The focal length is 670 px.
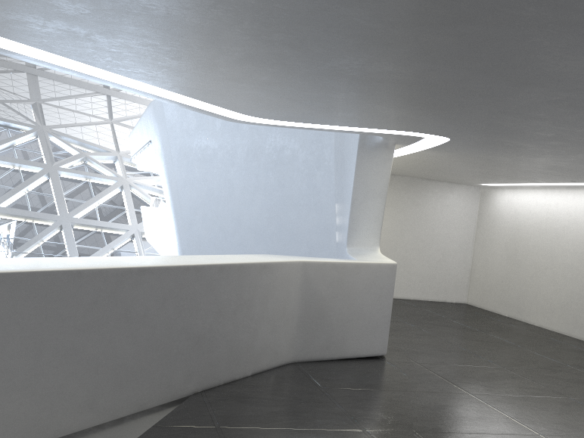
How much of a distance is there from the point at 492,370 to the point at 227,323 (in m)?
5.50

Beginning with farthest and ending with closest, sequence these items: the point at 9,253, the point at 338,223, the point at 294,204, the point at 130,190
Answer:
the point at 130,190, the point at 9,253, the point at 294,204, the point at 338,223

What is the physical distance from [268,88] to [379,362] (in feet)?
19.1

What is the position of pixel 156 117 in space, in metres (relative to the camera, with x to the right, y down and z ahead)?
(-4.74, -3.55, 23.66)

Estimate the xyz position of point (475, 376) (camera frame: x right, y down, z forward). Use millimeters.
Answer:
(3106, 2665, 11298)

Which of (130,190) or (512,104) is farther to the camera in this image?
(130,190)

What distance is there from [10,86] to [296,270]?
46006 mm

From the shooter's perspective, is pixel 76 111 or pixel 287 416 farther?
pixel 76 111

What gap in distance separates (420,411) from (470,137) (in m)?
4.25

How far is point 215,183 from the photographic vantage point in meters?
20.4

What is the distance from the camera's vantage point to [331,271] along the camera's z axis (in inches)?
439

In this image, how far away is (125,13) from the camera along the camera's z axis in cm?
512

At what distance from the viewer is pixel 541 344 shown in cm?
1537

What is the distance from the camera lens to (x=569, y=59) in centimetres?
549

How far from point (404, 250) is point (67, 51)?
16.0m

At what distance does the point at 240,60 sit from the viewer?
637 centimetres

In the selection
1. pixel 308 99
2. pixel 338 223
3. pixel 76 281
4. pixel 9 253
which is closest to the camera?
pixel 76 281

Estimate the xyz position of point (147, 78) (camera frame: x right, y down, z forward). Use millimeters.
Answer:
(-1621, -1572, 7553)

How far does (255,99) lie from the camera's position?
8.37 metres

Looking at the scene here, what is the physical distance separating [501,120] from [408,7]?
4.53 metres

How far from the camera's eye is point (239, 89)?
780 centimetres

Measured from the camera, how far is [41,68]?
2003 inches

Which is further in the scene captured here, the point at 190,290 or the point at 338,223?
the point at 338,223
